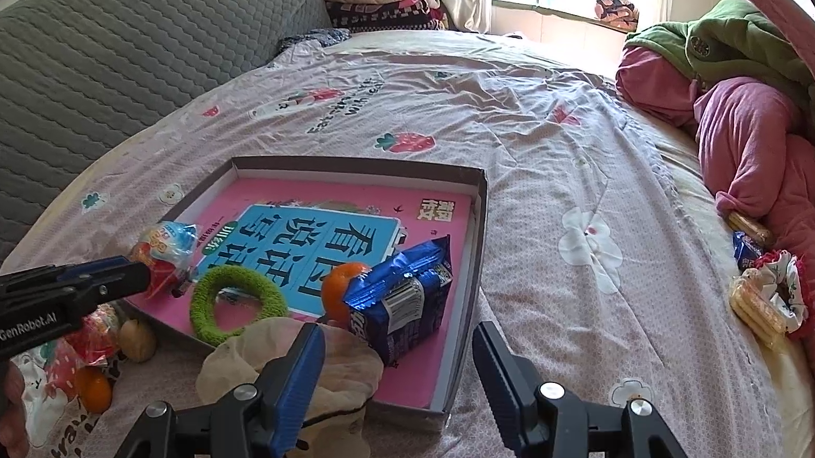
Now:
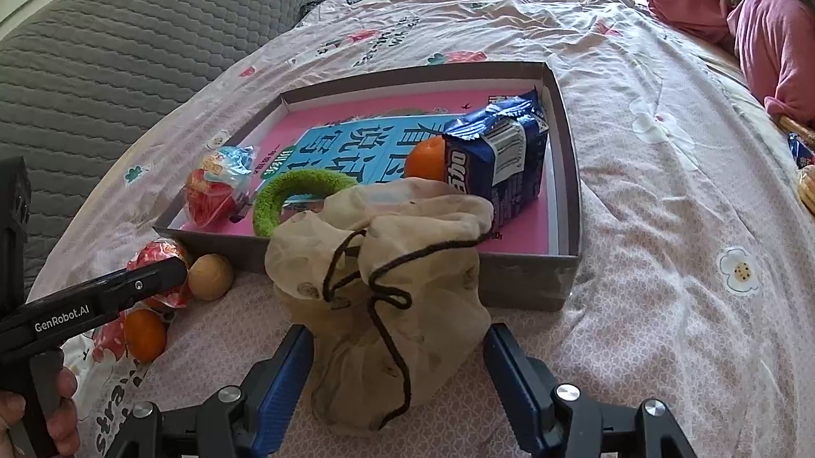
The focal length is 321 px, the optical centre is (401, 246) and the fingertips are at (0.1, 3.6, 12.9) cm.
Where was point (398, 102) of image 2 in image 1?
[336, 192]
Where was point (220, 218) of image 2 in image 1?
[163, 291]
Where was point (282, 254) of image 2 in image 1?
[209, 375]
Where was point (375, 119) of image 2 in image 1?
[312, 208]
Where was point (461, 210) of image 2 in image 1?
[347, 373]
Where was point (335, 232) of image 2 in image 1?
[250, 369]
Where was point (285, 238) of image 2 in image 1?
[212, 364]
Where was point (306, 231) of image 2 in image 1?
[229, 360]
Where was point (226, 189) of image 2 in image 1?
[169, 268]
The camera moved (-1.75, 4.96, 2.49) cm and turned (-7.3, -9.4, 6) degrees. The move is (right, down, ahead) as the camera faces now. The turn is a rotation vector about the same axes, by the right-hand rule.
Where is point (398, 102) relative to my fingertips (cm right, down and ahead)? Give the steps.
Match in image 1: (336, 192)
Lens distortion: too large to triangulate
Depth by eye ~ 29.2 cm
Right of the camera ~ -0.3 cm
Down from the camera ~ -14.1 cm
From the fingertips = (right, down, depth) - fingertips = (-0.3, -14.1, 29.2) - (0.1, 3.6, 12.9) = (-0.4, -17.7, 16.3) cm
Would closing now pinch that exact spot? no
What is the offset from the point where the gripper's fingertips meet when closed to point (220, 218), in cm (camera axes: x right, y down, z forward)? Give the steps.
Match in image 1: (163, 291)
Lens distortion: too large to triangulate
Depth by eye ~ 22.3 cm
Right of the camera ~ -14.2 cm
Down from the camera ~ -2.2 cm
From the fingertips = (right, down, depth) - fingertips = (-14.2, -2.2, 22.3) - (0.1, 3.6, 12.9) = (-14.3, -5.8, 9.4) cm
Would closing now pinch that exact spot? no
